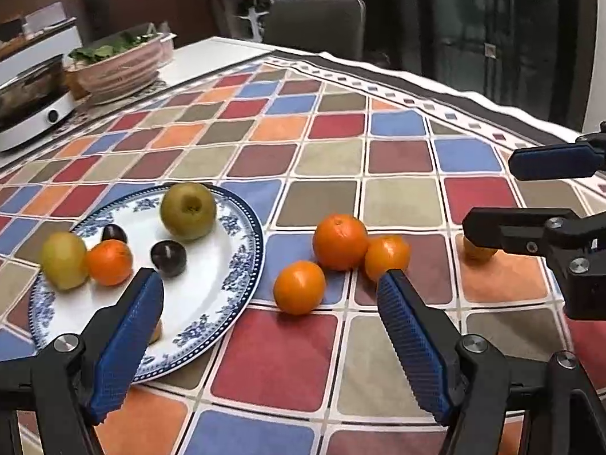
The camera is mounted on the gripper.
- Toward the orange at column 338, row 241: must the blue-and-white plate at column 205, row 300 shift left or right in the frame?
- right
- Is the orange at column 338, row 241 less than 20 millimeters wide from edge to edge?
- no
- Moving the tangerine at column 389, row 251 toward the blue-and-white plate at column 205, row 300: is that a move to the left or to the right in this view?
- left
